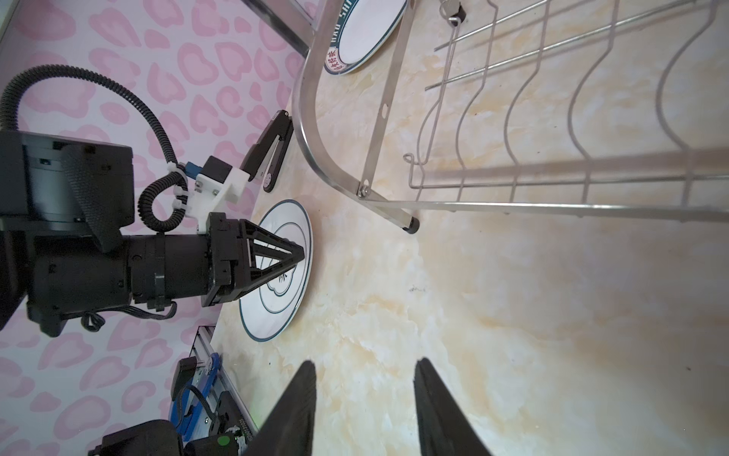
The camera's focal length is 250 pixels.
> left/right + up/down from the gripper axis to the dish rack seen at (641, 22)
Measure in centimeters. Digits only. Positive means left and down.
[-19.4, -12.8]
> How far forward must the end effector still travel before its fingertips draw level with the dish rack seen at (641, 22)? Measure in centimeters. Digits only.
15.2
